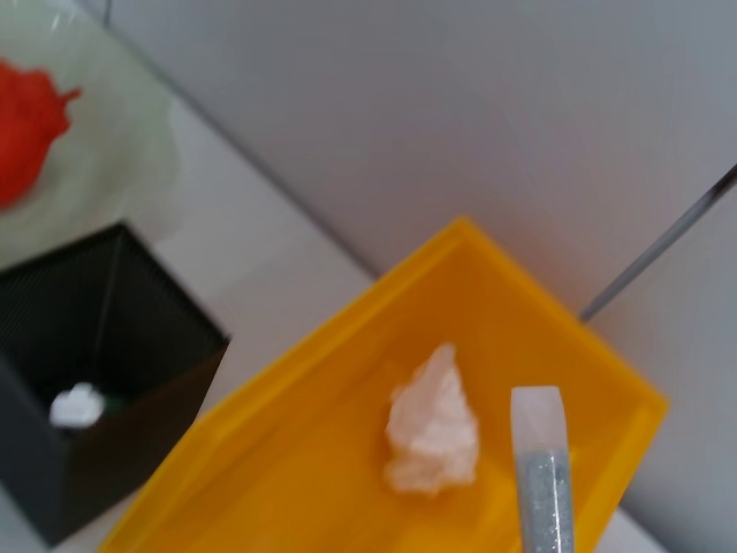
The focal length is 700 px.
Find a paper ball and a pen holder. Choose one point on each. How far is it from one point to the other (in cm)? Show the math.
Paper ball: at (431, 421), depth ≈ 36.7 cm
Pen holder: at (128, 347), depth ≈ 33.0 cm
Difference across the image ≈ 15.1 cm
Depth difference = 36.7 − 33.0 = 3.7 cm
Distance = √(difference across the image² + depth difference²) = √(15.1² + 3.7²) = 15.5 cm
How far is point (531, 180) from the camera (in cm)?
37.6
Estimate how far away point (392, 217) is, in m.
0.452
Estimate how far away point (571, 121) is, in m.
0.348
